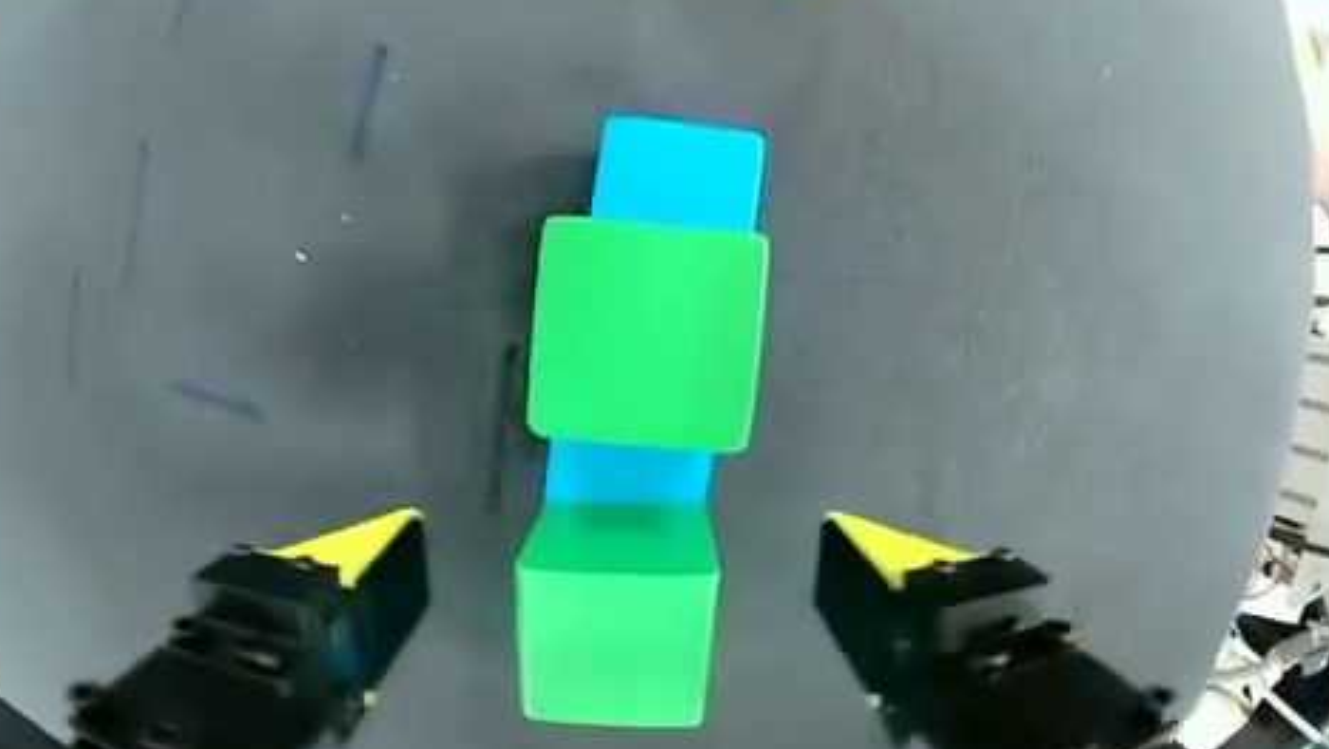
Q: Is the green cube @ column 644, row 346's width under 6 cm?
A: yes
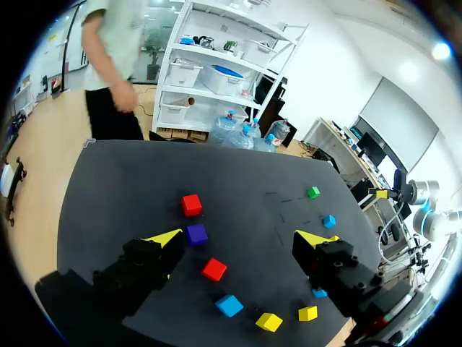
Q: Is the red cube @ column 191, row 205's width under 6 cm?
A: yes
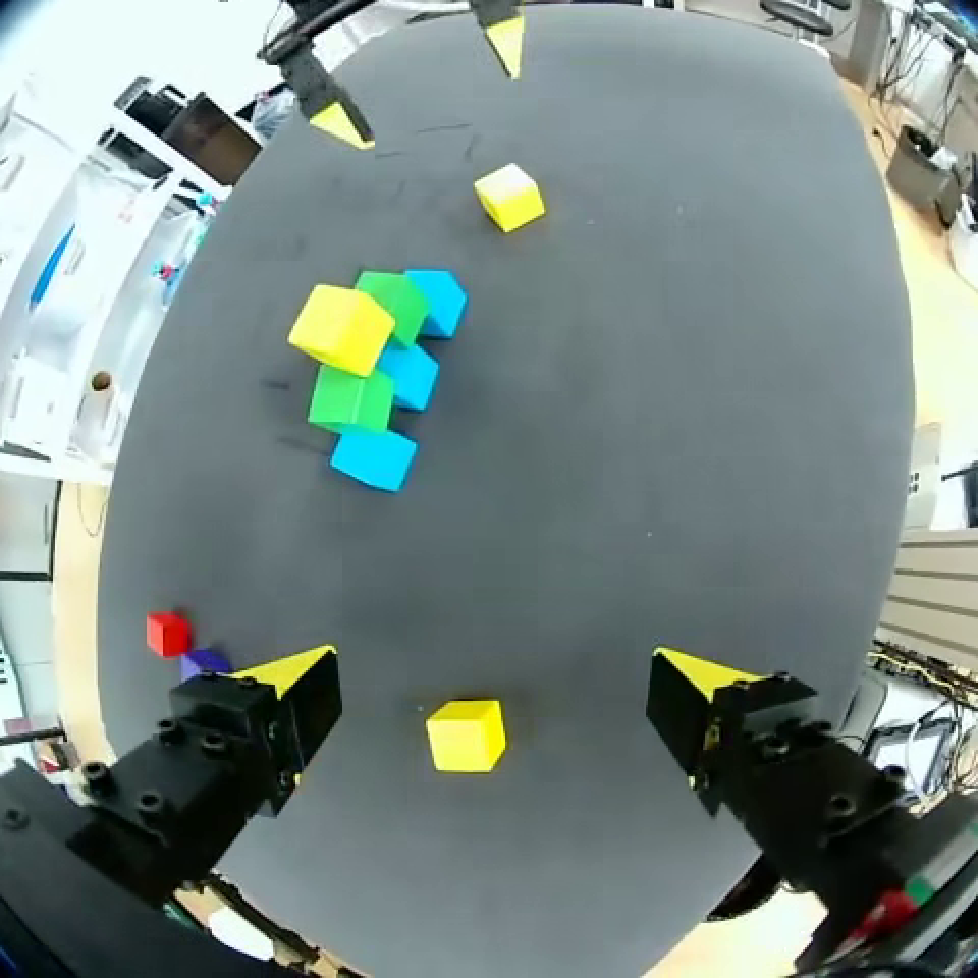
Q: Is the blue cube @ column 375, row 459's width under 1 cm?
A: no
